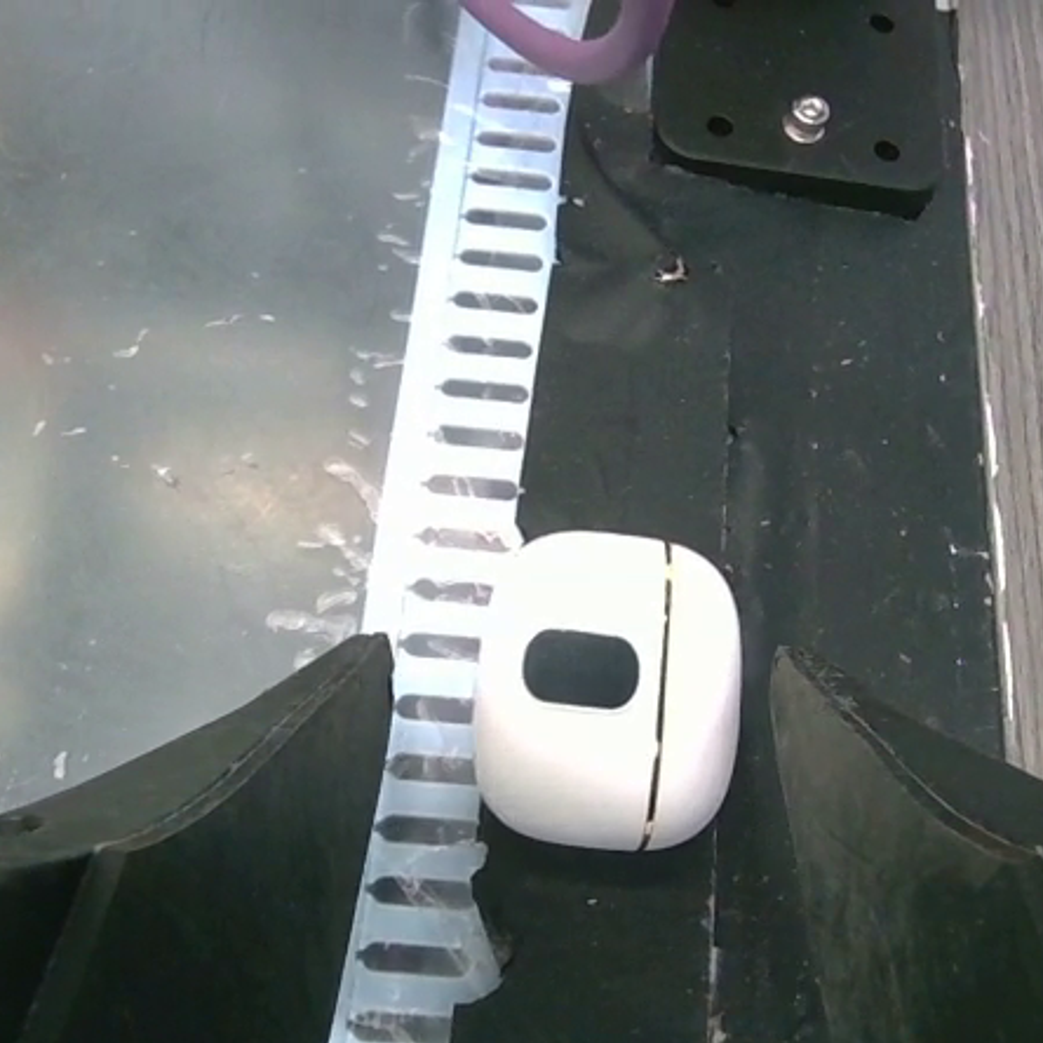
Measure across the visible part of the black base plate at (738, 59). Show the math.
Actual size ≈ 7.1 cm
Edges: (653, 97), (942, 110)
Apparent size = √((942 - 653)² + (110 - 97)²) = 289 px
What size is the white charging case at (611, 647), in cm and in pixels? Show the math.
Actual size ≈ 5.1 cm
Edges: (594, 846), (622, 537)
Apparent size = √((622 - 594)² + (846 - 537)²) = 310 px
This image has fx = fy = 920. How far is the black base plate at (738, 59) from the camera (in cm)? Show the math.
Distance from the camera = focal length × actual size / apparent size = 920 × 7.1 / 289 = 22.6 cm
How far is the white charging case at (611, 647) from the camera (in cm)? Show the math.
Distance from the camera = focal length × actual size / apparent size = 920 × 5.1 / 310 = 15.1 cm
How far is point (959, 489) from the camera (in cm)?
19.6
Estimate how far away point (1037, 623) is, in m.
0.189
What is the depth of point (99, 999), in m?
0.064
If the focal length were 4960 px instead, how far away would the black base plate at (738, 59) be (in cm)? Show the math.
Distance from the camera = focal length × actual size / apparent size = 4960 × 7.1 / 289 = 121.9 cm
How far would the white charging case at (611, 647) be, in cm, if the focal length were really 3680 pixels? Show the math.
Distance from the camera = focal length × actual size / apparent size = 3680 × 5.1 / 310 = 60.5 cm
